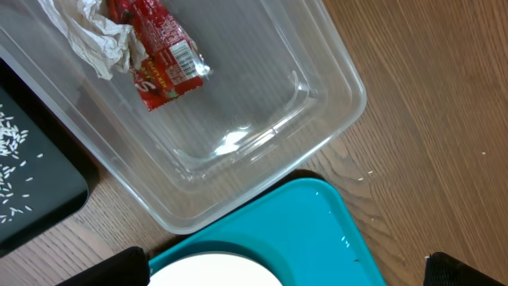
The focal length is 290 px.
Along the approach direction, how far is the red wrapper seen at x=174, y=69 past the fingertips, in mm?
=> Looks like 199 millimeters.
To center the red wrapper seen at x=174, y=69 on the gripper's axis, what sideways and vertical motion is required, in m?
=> Move 0.102 meters to the left and 0.031 meters up.
